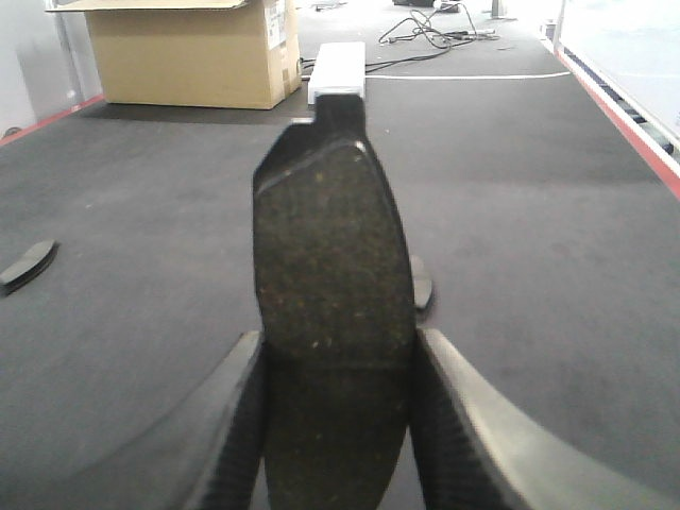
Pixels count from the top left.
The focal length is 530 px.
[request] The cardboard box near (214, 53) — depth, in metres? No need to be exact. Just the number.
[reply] 1.24
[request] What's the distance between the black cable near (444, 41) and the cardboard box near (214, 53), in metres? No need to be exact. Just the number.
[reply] 1.05
